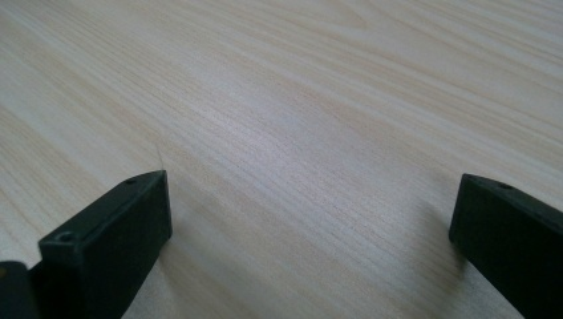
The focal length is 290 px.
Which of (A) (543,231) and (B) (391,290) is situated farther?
(B) (391,290)

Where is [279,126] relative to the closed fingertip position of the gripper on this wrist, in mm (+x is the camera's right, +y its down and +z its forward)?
(-9, -20, 5)

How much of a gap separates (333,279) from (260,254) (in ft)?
0.08

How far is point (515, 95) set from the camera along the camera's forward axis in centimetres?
12.5

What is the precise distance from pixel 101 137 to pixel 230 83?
57mm

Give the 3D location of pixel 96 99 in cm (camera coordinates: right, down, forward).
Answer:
(-8.0, -2.6, 12.4)

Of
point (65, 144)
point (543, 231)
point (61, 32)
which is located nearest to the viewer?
point (543, 231)

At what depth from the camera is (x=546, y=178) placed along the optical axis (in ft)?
0.35

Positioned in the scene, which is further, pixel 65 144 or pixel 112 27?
pixel 112 27

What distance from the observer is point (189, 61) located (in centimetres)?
13.3

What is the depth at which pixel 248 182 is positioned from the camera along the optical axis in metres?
0.11

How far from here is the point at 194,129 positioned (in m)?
0.12

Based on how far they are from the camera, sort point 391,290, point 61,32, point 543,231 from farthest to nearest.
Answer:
point 61,32 → point 391,290 → point 543,231

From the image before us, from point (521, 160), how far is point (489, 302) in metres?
0.06

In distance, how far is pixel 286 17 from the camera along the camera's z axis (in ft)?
0.48

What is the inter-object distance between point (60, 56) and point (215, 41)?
7.4 cm

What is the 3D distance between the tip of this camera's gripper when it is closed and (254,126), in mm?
28

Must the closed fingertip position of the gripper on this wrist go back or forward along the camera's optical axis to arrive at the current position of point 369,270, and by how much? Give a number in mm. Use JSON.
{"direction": "back", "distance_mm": 19}

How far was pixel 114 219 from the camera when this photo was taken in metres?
0.06

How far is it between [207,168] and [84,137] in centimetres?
5.4

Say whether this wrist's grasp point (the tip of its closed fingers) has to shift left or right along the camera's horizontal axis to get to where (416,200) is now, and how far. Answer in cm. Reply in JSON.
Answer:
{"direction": "right", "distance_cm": 4.0}

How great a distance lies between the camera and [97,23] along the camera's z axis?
5.73 inches

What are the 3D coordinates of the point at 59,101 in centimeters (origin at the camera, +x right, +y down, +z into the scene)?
(-9.6, -2.5, 12.4)

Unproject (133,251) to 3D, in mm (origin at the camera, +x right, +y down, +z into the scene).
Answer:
(-32, 20, 62)

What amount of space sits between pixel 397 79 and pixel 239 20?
0.08 m

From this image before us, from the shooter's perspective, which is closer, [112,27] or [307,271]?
[307,271]

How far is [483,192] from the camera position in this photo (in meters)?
0.07
